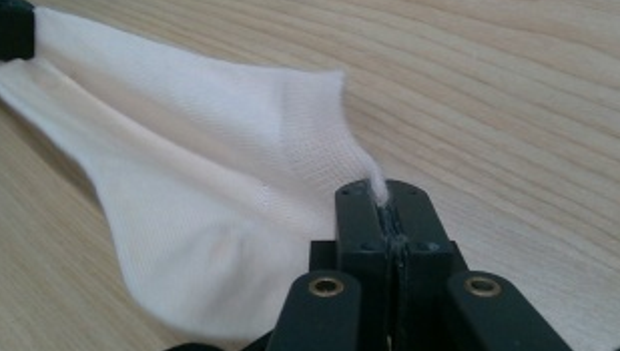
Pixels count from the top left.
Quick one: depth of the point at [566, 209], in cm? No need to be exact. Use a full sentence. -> The range from the camera to the point at [566, 209] is 11 cm.
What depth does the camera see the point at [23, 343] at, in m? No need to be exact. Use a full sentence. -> Looking through the camera, the point at [23, 343] is about 0.14 m away.
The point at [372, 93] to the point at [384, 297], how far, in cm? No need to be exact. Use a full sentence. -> A string stretched from the point at [372, 93] to the point at [384, 297] would measure 9 cm.
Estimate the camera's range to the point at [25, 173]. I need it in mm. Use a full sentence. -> Along the camera's viewing axis, the point at [25, 173] is 183 mm out.
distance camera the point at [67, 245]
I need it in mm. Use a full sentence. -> Along the camera's viewing axis, the point at [67, 245] is 156 mm out.
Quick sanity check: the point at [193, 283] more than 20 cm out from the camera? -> No.
